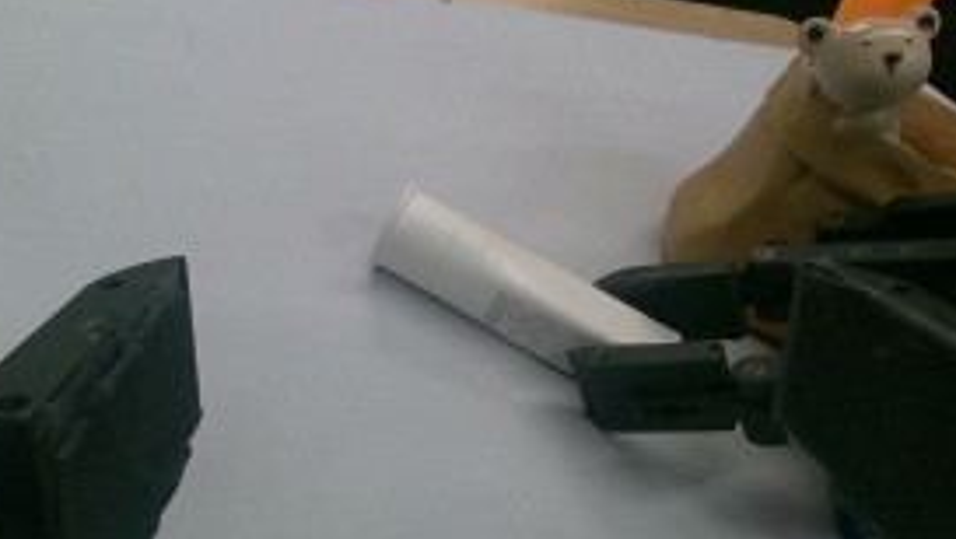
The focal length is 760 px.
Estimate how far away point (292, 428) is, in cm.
17.8
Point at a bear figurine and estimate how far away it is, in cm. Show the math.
Pixel: (870, 54)
Edges: (867, 20), (879, 135)
Size in the image = sqrt((879 - 867)**2 + (135 - 20)**2) = 116 px
Actual size ~ 3.2 cm
Distance from the camera = focal length * actual size / size in the image = 760 * 3.2 / 116 = 21.0 cm
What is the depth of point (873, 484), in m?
0.083
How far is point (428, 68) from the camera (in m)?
0.329
